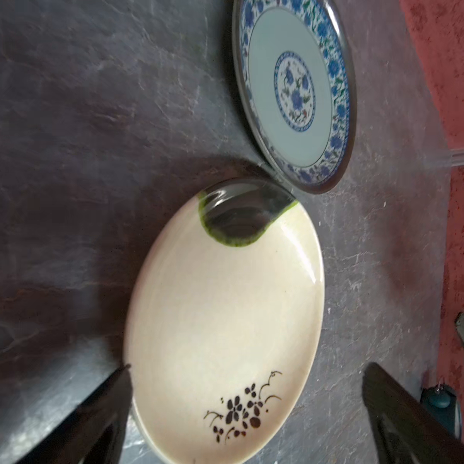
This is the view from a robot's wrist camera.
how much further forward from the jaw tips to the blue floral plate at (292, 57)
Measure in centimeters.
16.8 cm
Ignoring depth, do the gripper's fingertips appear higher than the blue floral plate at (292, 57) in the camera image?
no
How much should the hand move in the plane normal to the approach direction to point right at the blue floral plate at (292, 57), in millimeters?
37 mm to the right / 109 mm up
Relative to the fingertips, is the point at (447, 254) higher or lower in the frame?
higher
